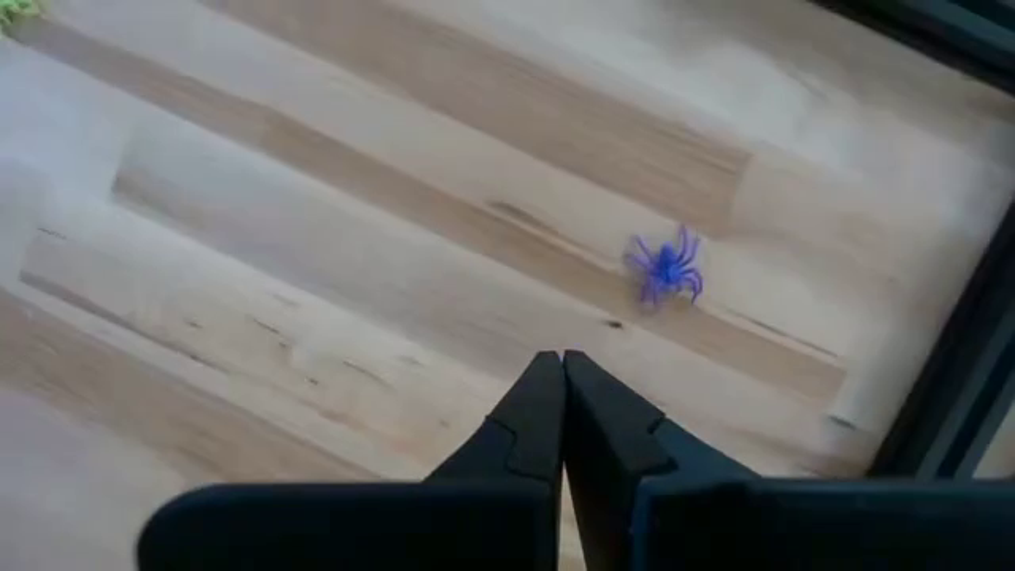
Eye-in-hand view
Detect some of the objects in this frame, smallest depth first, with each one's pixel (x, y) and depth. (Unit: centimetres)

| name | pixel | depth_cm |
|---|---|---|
| black frame | [963, 392] | 19.9 |
| blue plastic spider | [666, 273] | 20.8 |

